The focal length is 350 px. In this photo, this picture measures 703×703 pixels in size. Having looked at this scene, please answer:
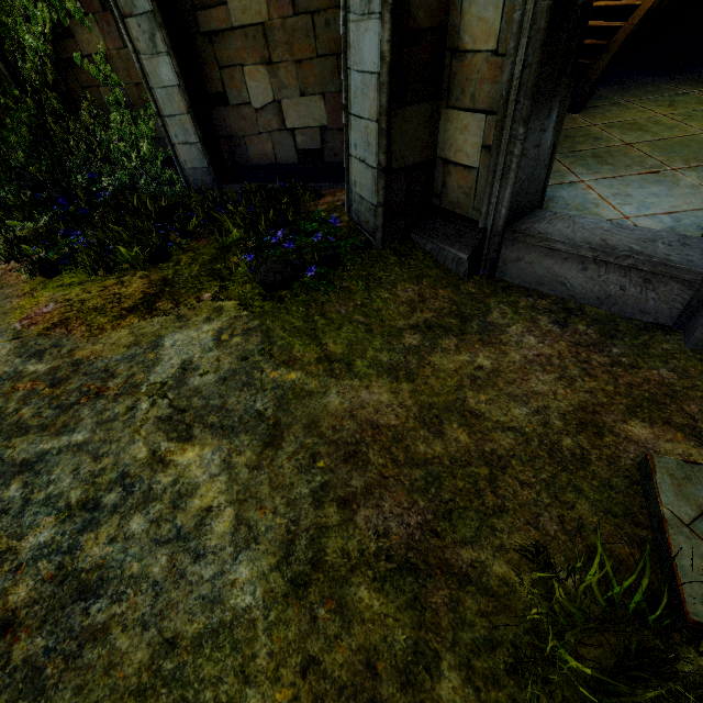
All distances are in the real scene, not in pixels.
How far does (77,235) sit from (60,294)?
75.7 inches

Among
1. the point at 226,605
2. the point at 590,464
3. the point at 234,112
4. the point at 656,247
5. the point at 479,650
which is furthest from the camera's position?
the point at 234,112

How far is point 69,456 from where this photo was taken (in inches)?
101

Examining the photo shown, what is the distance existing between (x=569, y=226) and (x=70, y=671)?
4.87m

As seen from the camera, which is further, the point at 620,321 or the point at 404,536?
the point at 620,321

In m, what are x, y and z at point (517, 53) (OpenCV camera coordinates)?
(1.28, -2.30, 2.71)

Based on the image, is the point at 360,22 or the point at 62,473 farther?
the point at 360,22

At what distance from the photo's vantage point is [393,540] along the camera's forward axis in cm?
205

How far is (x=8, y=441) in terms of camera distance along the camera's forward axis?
108 inches

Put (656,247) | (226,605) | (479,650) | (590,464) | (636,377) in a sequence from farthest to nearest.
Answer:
1. (656,247)
2. (636,377)
3. (590,464)
4. (226,605)
5. (479,650)

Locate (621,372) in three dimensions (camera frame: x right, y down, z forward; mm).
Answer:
(2116, 168, 2758)

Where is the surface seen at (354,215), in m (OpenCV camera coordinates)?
(0.04, -1.75, 4.54)

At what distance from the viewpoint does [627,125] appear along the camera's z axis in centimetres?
593

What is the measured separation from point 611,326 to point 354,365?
2.36 m

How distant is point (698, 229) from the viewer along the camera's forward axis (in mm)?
3613

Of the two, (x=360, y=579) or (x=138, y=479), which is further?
(x=138, y=479)

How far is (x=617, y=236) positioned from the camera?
325 cm

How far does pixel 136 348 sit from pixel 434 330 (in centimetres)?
283

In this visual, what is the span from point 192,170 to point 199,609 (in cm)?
651

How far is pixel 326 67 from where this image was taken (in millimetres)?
4906

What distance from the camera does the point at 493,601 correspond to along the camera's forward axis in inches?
70.7

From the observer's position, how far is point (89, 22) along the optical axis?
559cm

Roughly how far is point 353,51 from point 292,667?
4.80 metres
